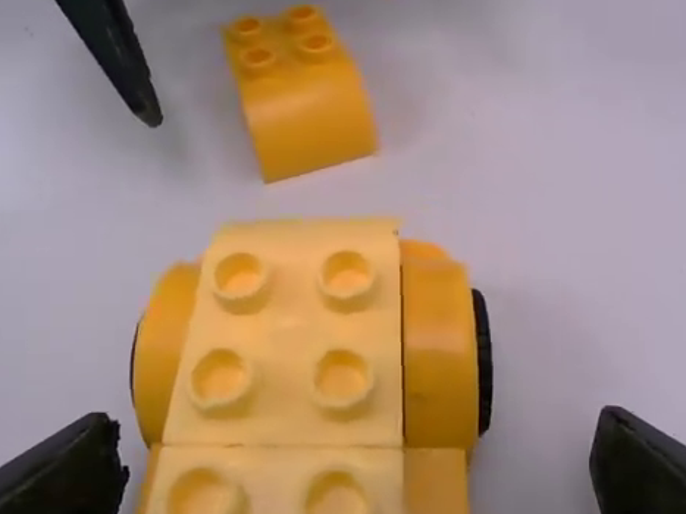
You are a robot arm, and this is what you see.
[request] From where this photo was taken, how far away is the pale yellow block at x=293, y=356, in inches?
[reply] 3 in
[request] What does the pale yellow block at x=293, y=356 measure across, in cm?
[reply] 3 cm
